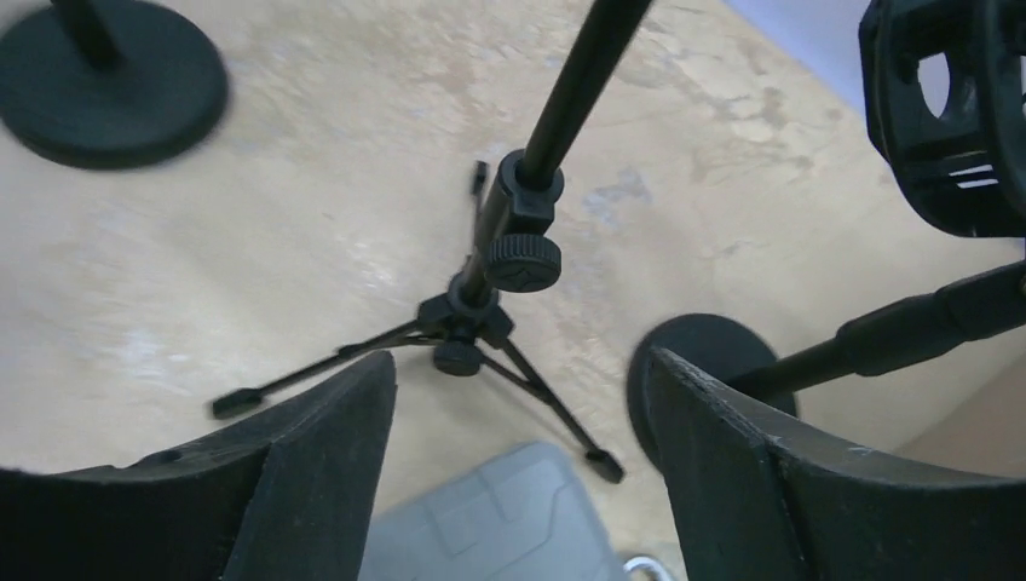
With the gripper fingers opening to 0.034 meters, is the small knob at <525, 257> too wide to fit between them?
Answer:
No.
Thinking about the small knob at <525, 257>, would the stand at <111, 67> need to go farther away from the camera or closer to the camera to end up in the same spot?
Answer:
Closer.
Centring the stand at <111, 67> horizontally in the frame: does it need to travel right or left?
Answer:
Right.
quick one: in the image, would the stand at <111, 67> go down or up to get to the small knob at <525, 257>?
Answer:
Down.
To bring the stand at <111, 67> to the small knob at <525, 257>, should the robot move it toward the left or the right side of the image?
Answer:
Right.
